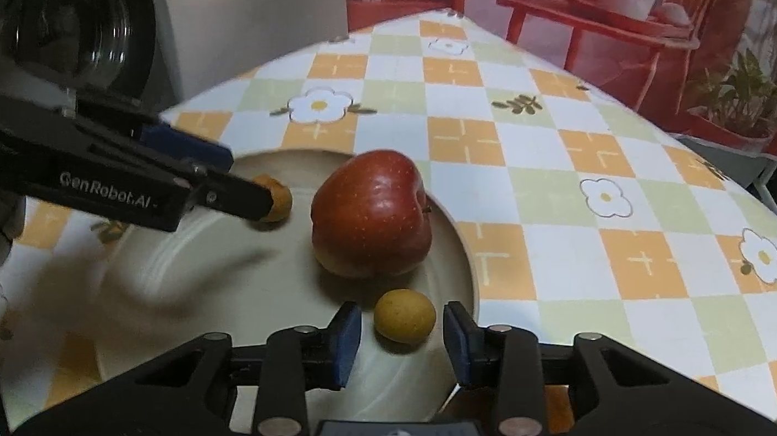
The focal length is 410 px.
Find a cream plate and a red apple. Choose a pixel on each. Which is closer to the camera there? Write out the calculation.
Cream plate: pixel (445, 260), depth ≈ 20.3 cm
Red apple: pixel (372, 216), depth ≈ 17.4 cm
Compare the depths: 17.4 < 20.3
Closer to the camera: red apple
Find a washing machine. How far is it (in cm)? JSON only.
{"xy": [72, 13], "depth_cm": 69.6}
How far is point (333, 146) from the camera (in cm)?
29.3
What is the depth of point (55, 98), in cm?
13.3
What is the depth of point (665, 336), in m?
0.190
